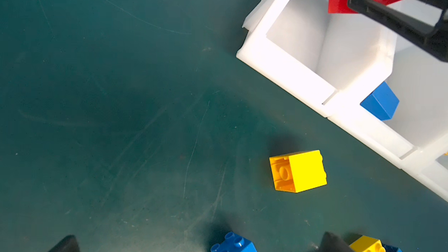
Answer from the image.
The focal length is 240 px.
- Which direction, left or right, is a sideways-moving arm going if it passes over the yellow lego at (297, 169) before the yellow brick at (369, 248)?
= right
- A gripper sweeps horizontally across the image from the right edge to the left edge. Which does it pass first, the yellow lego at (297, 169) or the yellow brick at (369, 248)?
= the yellow brick
